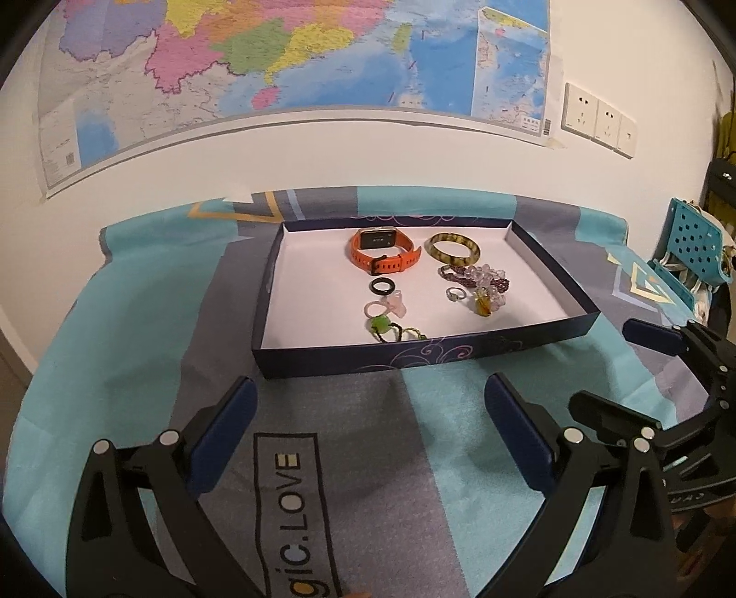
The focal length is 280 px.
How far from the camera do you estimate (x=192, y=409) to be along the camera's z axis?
155 millimetres

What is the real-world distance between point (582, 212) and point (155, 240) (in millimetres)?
744

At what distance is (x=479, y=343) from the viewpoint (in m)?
0.189

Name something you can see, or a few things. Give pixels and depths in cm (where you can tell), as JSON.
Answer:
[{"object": "shallow dark-blue cardboard tray", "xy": [460, 354], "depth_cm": 19.5}, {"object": "orange rubber-strap smartwatch", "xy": [384, 253]}]

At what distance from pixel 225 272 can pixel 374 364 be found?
193 mm

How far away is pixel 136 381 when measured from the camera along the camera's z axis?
0.162m

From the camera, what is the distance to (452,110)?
31.4 cm

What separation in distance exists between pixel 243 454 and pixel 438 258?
260mm

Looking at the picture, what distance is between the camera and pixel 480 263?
304mm

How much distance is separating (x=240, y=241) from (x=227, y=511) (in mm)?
297

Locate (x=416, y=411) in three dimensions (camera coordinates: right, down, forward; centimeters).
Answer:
(3.0, 7.4, 17.0)

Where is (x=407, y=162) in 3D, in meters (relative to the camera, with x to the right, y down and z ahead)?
(0.052, -0.186, 0.357)

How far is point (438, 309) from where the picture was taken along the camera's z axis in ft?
0.796

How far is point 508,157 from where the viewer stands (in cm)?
36.3

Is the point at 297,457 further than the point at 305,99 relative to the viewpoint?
No

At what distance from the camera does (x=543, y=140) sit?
1.133 feet

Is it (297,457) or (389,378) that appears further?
(389,378)

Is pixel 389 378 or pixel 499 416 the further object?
pixel 389 378
